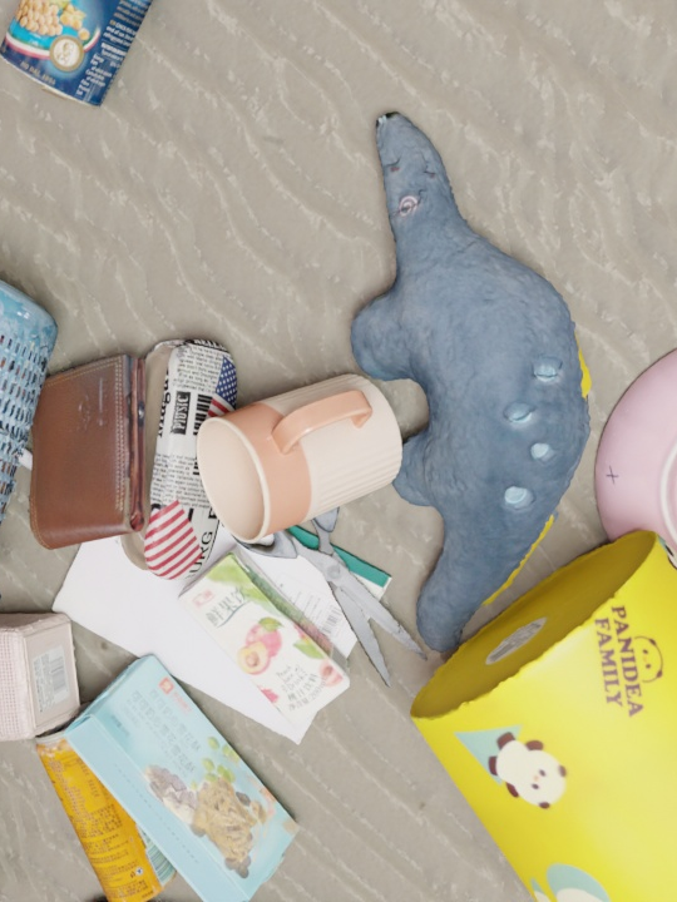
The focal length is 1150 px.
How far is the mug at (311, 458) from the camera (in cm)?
71.8
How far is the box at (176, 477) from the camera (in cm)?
77.0
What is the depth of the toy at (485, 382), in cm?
71.9
